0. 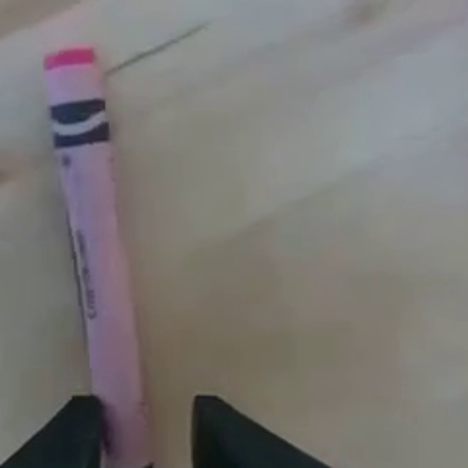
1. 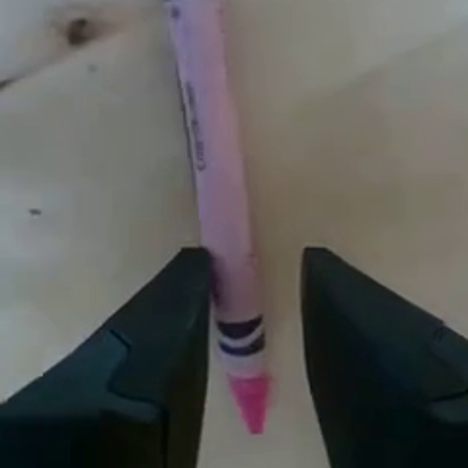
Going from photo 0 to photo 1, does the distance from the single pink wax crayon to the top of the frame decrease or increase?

decrease

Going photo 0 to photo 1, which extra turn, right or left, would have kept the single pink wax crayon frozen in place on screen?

right

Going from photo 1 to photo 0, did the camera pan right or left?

right

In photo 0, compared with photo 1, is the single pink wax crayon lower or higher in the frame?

lower

